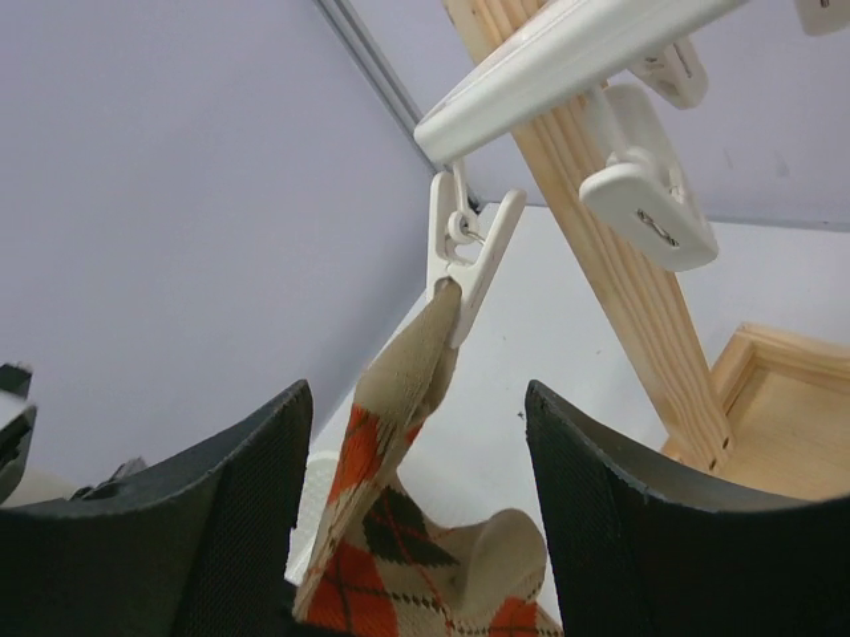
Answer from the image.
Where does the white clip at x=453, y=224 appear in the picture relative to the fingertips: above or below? The white clip at x=453, y=224 appears above the fingertips in the picture.
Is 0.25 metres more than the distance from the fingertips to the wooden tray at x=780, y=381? No
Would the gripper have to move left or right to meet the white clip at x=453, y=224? Right, as far as I can tell.
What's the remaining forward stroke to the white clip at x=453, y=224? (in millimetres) I'd say 50 millimetres.
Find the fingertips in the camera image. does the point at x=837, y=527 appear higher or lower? The point at x=837, y=527 is lower in the camera image.
